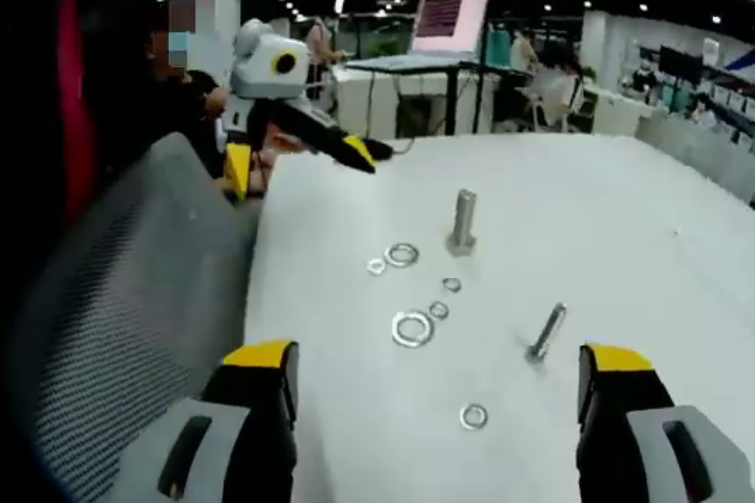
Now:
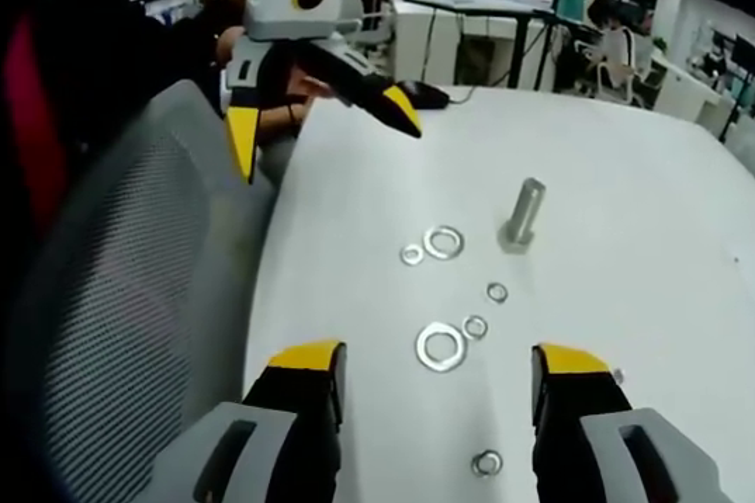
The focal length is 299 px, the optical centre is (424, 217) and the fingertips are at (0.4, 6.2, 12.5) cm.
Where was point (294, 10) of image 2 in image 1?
[273, 74]
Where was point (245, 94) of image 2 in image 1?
[238, 137]
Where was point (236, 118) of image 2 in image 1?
[234, 152]
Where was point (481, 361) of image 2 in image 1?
[445, 340]
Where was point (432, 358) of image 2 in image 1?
[405, 337]
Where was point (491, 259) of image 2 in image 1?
[442, 262]
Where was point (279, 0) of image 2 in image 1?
[262, 65]
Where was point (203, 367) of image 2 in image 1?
[195, 371]
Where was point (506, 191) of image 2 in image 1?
[446, 208]
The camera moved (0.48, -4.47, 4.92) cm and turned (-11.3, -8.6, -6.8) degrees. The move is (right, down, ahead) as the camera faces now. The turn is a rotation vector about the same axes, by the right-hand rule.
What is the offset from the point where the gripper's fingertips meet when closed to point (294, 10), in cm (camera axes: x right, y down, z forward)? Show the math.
Same point in image 1: (273, 74)
Lens distortion: significant, but it mostly cancels in the depth
Without the rotation = (273, 74) rotated by (11.3, 8.6, 6.8) degrees = (333, -11)
Disparity in x = 333 - 294 = 39 px
Pixels from centre = 333 - 424 = -91 px
Depth = (focal length · move right - pixels from centre · move ahead) / disparity = (299 · 0.48 - (-91) · 4.92) / 39 = (143.52 - (-447.72)) / 39 = 591.24 / 39 = 15.2 cm
Right of the camera ≈ -8.8 cm
Down from the camera ≈ -14.0 cm
Offset = (right, down, depth) - fingertips = (-8.8, -14.0, 15.2) - (0.4, 6.2, 12.5) = (-9.2, -20.2, 2.7) cm
Between the fingers? no
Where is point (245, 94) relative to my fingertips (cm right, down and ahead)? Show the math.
Same point in image 1: (238, 137)
Lens distortion: significant, but it mostly cancels in the depth
Without the rotation = (238, 137) rotated by (11.3, 8.6, 6.8) degrees = (297, 59)
Disparity in x = 297 - 245 = 52 px
Pixels from centre = 297 - 424 = -127 px
Depth = (focal length · move right - pixels from centre · move ahead) / disparity = (299 · 0.48 - (-127) · 4.92) / 52 = (143.52 - (-624.84)) / 52 = 768.36 / 52 = 14.8 cm
Right of the camera ≈ -11.0 cm
Down from the camera ≈ -7.5 cm
Offset = (right, down, depth) - fingertips = (-11.0, -7.5, 14.8) - (0.4, 6.2, 12.5) = (-11.4, -13.7, 2.3) cm
Between the fingers? no
